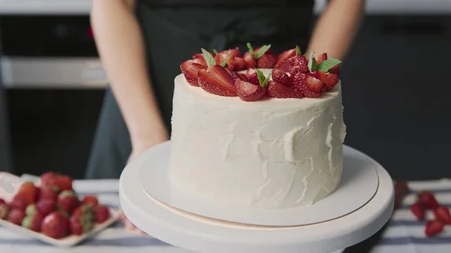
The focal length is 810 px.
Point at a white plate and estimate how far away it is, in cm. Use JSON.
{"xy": [297, 215], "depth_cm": 79.6}
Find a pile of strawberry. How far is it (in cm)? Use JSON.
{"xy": [254, 80], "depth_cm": 81.1}
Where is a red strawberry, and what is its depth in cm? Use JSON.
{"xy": [217, 81], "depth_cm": 81.3}
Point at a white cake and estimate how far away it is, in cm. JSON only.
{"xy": [255, 147], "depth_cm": 80.2}
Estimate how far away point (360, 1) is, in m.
1.187
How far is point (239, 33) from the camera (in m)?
1.236
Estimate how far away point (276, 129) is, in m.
0.798
